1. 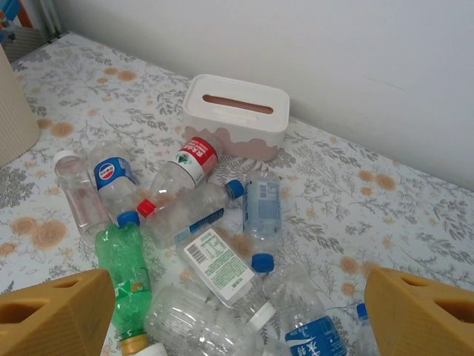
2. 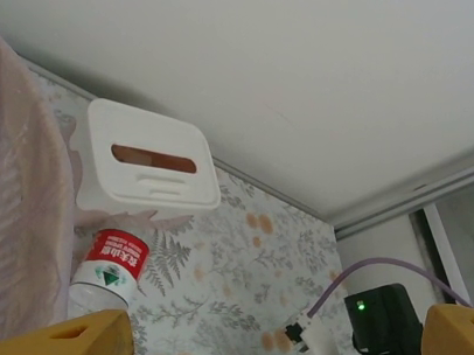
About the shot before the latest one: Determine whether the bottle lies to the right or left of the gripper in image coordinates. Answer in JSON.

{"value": "right"}

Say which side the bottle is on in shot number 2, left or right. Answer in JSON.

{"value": "left"}

